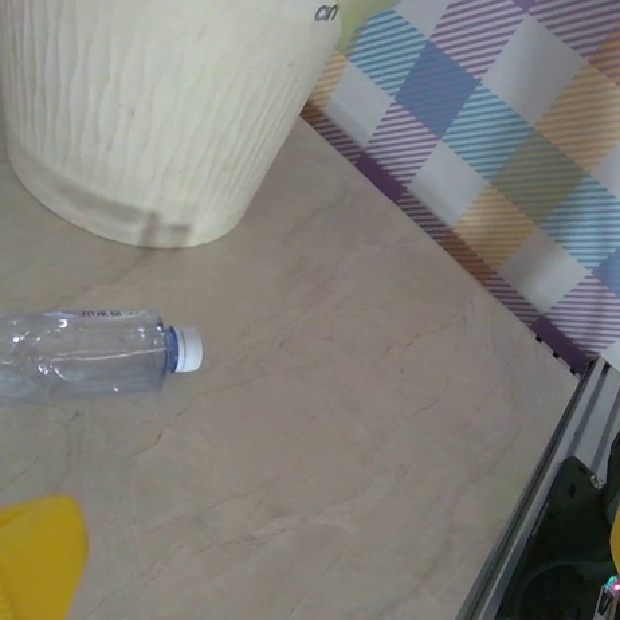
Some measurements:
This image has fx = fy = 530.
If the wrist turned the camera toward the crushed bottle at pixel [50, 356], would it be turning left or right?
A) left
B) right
A

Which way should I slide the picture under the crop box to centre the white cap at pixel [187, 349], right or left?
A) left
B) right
B

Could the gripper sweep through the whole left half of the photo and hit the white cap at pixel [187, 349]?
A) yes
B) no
A

